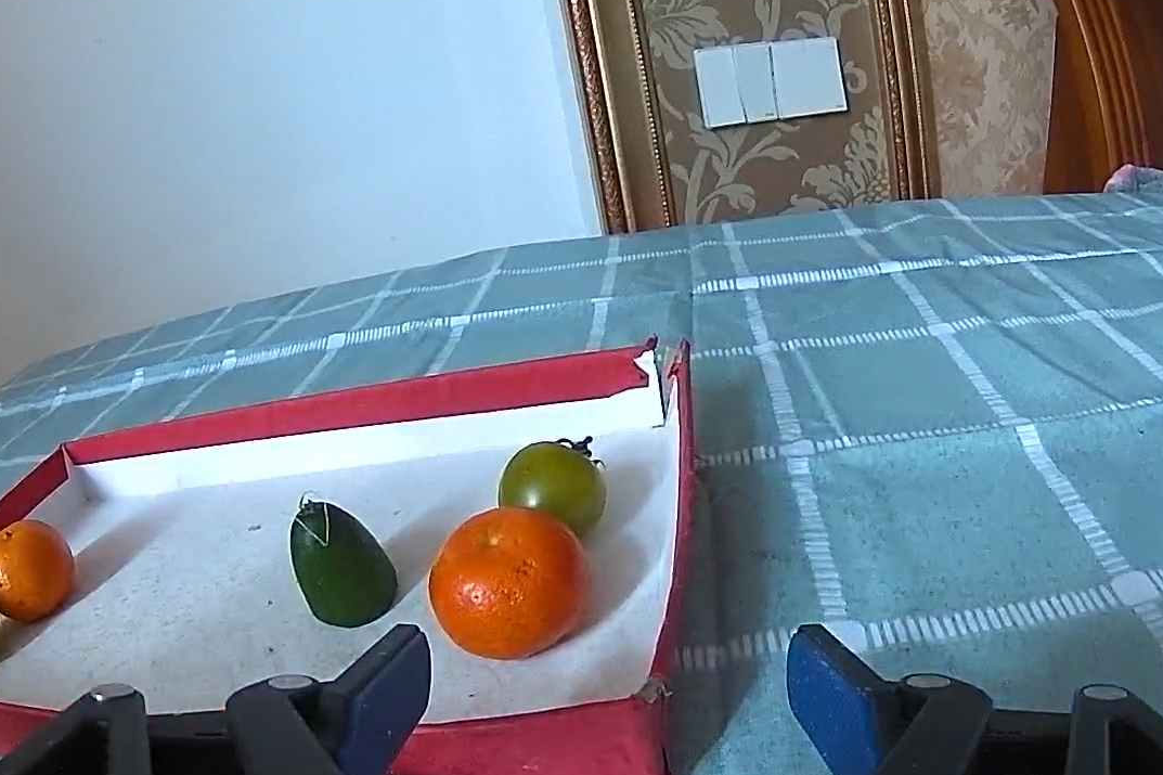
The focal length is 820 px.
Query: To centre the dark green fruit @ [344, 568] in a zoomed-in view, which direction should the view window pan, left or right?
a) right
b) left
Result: b
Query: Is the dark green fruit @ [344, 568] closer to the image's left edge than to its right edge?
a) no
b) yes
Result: b
